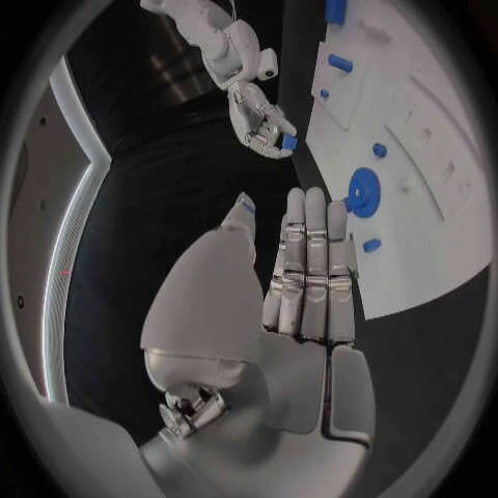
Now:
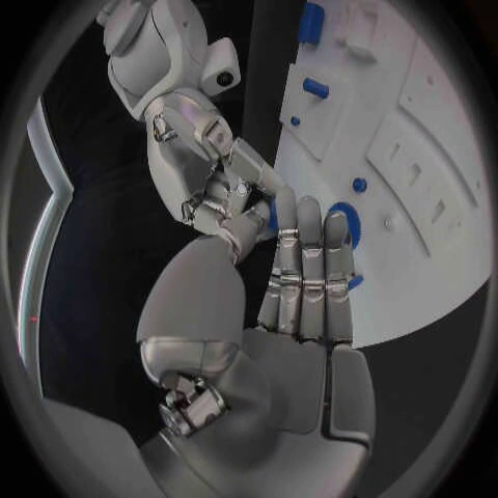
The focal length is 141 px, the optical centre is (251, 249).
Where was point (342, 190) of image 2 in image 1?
[365, 156]
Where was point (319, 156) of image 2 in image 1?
[345, 125]
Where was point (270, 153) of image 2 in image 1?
[302, 124]
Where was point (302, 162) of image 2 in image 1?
[331, 132]
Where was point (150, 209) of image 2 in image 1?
[186, 177]
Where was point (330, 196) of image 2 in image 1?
[355, 162]
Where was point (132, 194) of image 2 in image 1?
[168, 163]
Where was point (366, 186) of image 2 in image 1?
[386, 151]
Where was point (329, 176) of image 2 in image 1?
[354, 145]
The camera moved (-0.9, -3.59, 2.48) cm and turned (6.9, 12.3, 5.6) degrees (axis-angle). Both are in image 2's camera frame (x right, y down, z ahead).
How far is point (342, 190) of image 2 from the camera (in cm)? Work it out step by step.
Match in image 1: (365, 156)
Lens distortion: too large to triangulate
Depth by eye ~ 17.2 cm
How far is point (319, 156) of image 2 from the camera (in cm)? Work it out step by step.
Match in image 1: (345, 125)
Lens distortion: too large to triangulate
Depth by eye ~ 19.2 cm
